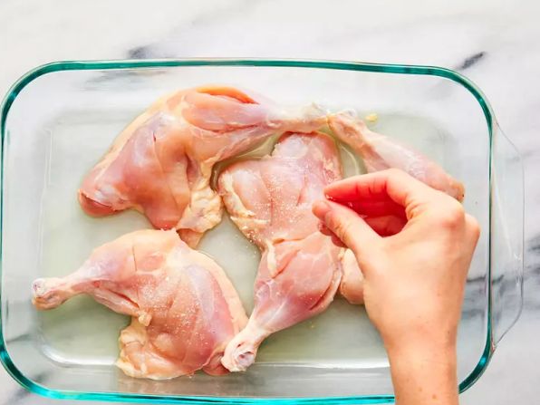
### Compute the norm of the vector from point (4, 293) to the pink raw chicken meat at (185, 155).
157 millimetres.

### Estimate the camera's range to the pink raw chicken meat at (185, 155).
735 millimetres.

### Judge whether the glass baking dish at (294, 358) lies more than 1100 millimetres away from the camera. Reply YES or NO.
NO.

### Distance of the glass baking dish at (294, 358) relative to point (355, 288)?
67 millimetres.

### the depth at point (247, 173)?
737 millimetres.

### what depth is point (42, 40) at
755 millimetres.

